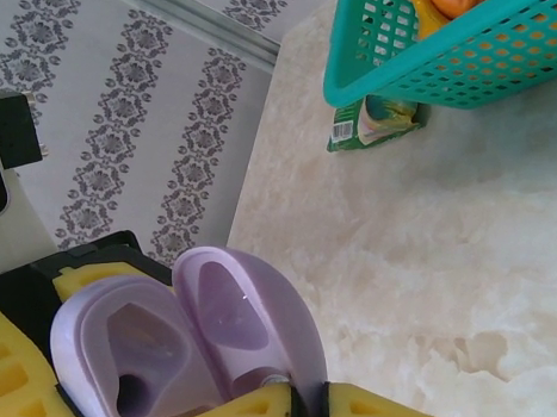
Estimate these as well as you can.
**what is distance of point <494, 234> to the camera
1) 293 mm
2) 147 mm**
1) 293 mm

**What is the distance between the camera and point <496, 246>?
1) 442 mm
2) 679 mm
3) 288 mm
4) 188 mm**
3) 288 mm

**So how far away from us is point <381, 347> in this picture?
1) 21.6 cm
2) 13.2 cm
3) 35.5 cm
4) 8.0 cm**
3) 35.5 cm

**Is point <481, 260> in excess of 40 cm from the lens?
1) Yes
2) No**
2) No

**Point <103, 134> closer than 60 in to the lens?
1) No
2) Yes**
2) Yes

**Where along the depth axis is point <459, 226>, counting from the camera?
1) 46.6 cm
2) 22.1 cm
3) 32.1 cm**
3) 32.1 cm

